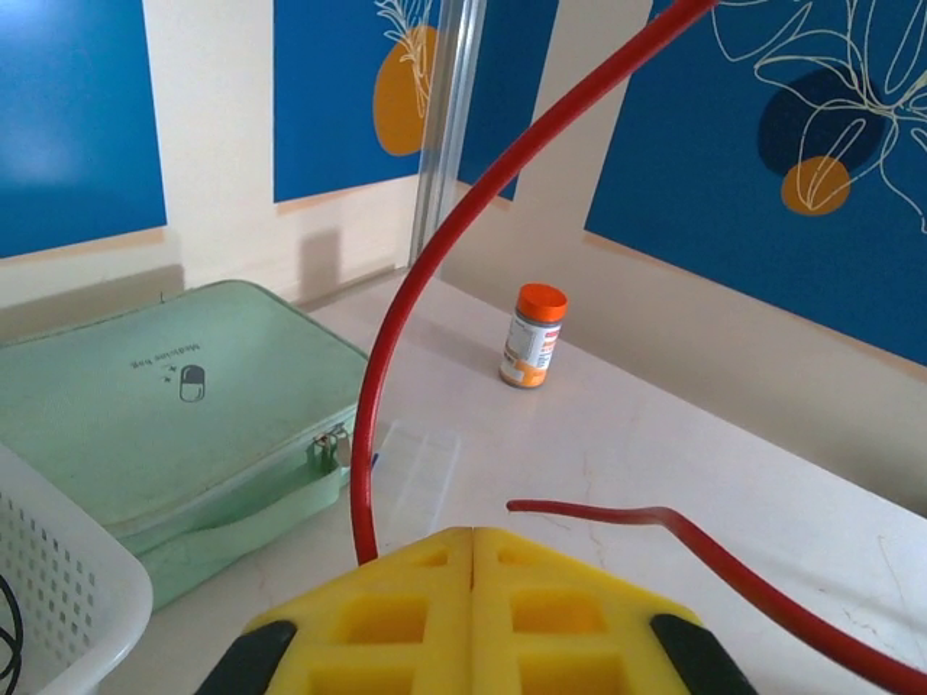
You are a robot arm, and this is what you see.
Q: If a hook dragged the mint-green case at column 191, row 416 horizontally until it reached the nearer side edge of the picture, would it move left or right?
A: Left
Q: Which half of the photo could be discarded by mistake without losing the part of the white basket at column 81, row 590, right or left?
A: Right
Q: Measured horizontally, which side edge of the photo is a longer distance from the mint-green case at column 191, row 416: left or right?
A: Right
